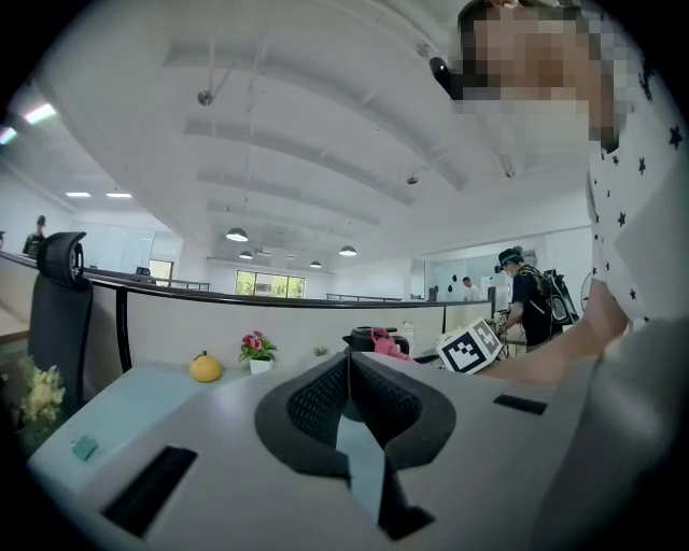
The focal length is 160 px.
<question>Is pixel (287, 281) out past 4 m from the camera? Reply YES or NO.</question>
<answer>YES</answer>
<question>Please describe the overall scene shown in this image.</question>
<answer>The image shows a spacious white office with a high ceiling, hanging lamps and low partitions, seen through a fisheye lens. A dark gripper occupies the foreground before a pale desk holding several items, with a black office chair to the left. A person in a white top with dark stars, whose face is pixelated, is close by on the right, and other people are visible farther away.</answer>
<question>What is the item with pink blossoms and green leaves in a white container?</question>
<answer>It is a small potted flowering plant.</answer>
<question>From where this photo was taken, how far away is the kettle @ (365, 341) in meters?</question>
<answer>0.34 m</answer>
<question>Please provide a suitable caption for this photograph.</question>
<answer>A wide-angle view from a gripper above a desk in a bright, open-plan office.</answer>
